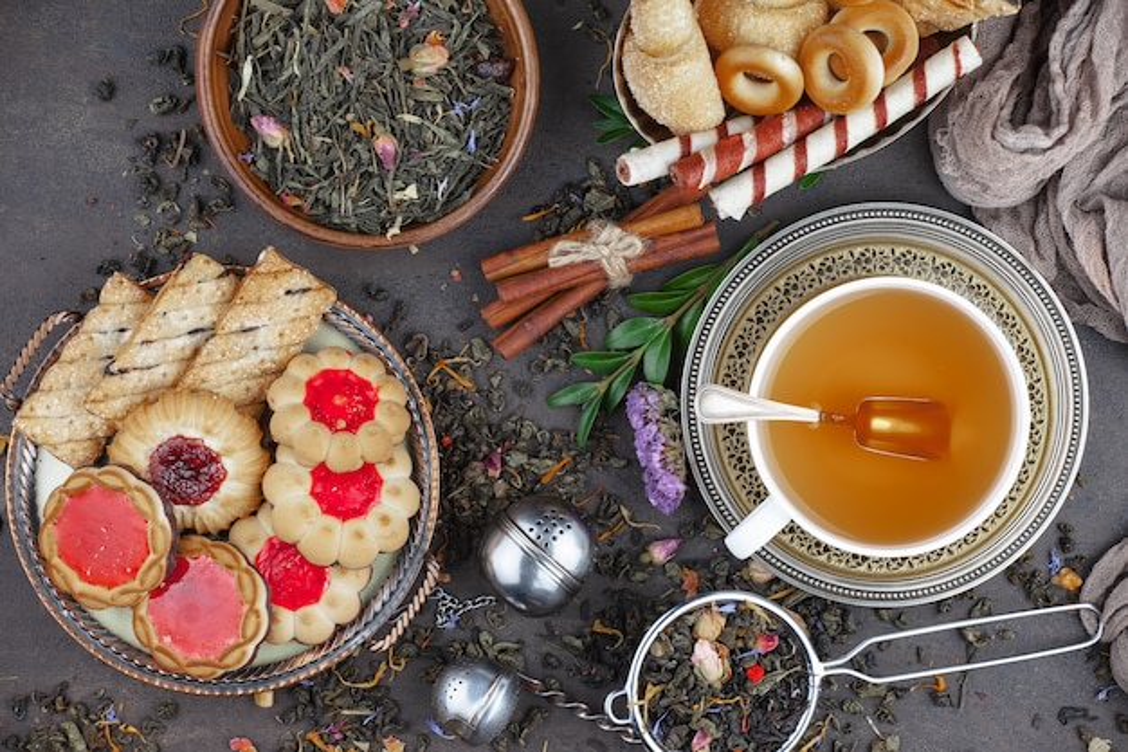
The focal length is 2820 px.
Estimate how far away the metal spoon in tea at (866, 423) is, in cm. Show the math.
Opposite edges: (696, 413), (951, 431)
Physical size ≈ 9.8 cm
Size in pixels = √((951 − 696)² + (431 − 413)²) = 256 px
Depth = focal length × physical size / size in pixels = 2820 × 9.8 / 256 = 108.0 cm
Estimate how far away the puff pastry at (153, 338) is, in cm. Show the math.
Opposite edges: (220, 262), (111, 422)
Physical size ≈ 7.7 cm
Size in pixels = √((220 − 111)² + (422 − 262)²) = 194 px
Depth = focal length × physical size / size in pixels = 2820 × 7.7 / 194 = 111.9 cm
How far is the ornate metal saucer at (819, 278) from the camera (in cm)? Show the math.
Opposite edges: (680, 405), (1090, 405)
Physical size ≈ 16.3 cm
Size in pixels = 1090 − 680 = 410 px
Depth = focal length × physical size / size in pixels = 2820 × 16.3 / 410 = 112.1 cm
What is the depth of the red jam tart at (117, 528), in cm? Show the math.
Opposite edges: (108, 465), (108, 608)
Physical size ≈ 5.6 cm
Size in pixels = 608 − 465 = 143 px
Depth = focal length × physical size / size in pixels = 2820 × 5.6 / 143 = 110.4 cm
